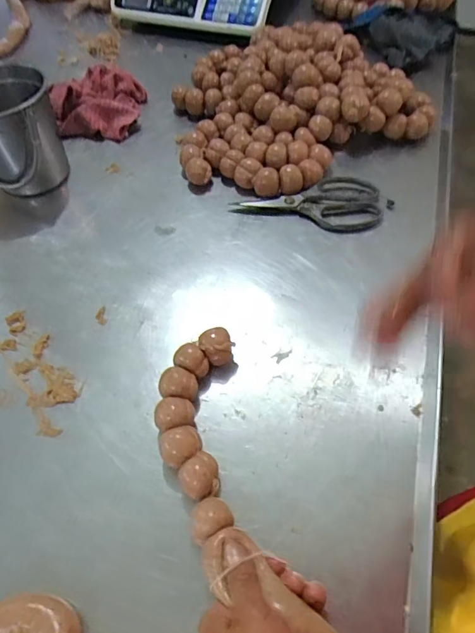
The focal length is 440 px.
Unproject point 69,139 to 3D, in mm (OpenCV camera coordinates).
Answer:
(-263, -277, 689)

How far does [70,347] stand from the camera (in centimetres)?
49.7

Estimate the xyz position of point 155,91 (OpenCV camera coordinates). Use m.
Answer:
(-0.163, -0.445, 0.870)

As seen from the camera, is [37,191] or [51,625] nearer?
[51,625]

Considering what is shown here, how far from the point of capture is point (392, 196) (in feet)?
2.004

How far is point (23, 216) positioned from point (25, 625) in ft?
1.652

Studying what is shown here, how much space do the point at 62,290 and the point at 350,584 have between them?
43.9 centimetres

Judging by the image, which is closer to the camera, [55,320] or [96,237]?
[55,320]

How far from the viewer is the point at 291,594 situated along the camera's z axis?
329mm

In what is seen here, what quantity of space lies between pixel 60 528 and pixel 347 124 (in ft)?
2.064

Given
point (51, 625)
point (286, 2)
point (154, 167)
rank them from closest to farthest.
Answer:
1. point (51, 625)
2. point (154, 167)
3. point (286, 2)

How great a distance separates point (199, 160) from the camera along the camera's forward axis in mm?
617

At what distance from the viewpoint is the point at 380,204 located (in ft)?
1.989

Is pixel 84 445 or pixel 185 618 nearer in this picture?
pixel 185 618

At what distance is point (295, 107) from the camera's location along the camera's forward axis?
2.104 feet

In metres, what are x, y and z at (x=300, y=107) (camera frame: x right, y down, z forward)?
(0.093, -0.306, 0.647)

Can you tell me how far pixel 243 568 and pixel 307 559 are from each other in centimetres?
7.3

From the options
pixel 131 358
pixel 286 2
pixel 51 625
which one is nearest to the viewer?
pixel 51 625

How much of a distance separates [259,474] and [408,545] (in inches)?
5.58

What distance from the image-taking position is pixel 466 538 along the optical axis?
0.406m

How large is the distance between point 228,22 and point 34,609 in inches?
35.04

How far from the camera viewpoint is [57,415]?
1.494 ft

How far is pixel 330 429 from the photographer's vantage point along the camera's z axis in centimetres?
44.1
